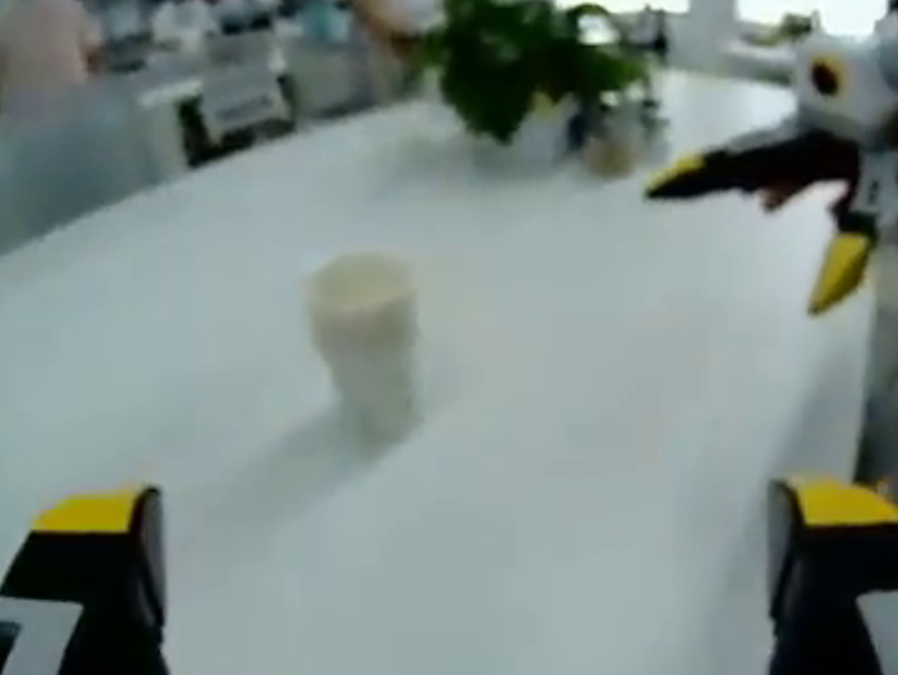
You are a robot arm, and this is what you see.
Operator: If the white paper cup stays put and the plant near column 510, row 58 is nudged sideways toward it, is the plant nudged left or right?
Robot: Left.
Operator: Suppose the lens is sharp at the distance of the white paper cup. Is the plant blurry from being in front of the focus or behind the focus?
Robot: Behind the focus.
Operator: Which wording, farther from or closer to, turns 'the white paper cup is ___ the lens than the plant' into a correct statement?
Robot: Closer to.
